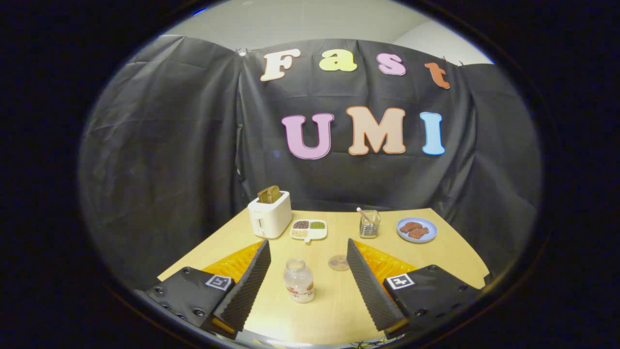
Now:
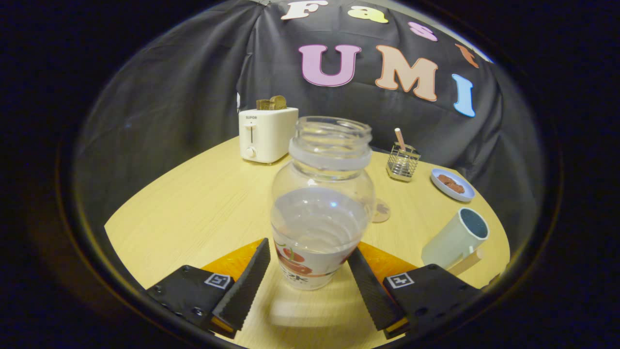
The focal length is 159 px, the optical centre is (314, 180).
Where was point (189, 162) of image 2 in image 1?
[214, 234]
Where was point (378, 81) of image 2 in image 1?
[351, 149]
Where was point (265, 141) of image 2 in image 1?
[270, 226]
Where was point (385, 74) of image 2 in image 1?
[356, 140]
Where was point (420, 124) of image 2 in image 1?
[392, 178]
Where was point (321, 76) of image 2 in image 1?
[304, 149]
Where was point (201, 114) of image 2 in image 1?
[212, 190]
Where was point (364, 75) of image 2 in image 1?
[339, 143]
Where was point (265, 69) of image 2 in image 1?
[257, 145]
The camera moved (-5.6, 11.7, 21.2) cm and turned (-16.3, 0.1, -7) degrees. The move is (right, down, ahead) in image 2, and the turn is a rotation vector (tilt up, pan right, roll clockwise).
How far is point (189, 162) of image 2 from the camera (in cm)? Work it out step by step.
Match in image 1: (214, 234)
Lens distortion: too large to triangulate
Depth by eye ≈ 39.5 cm
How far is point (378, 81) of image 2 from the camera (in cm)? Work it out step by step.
Match in image 1: (351, 149)
Lens distortion: too large to triangulate
Depth by eye ≈ 56.0 cm
